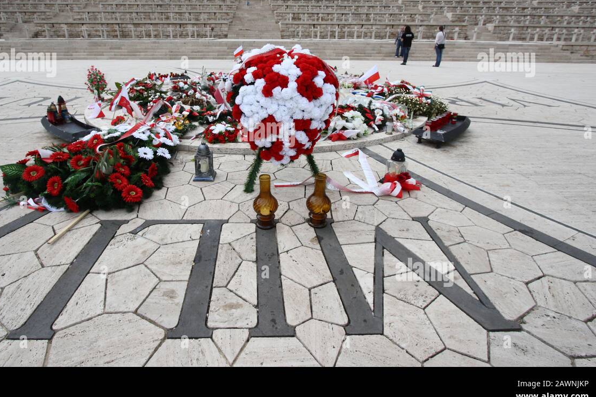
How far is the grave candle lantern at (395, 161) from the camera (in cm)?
425.0
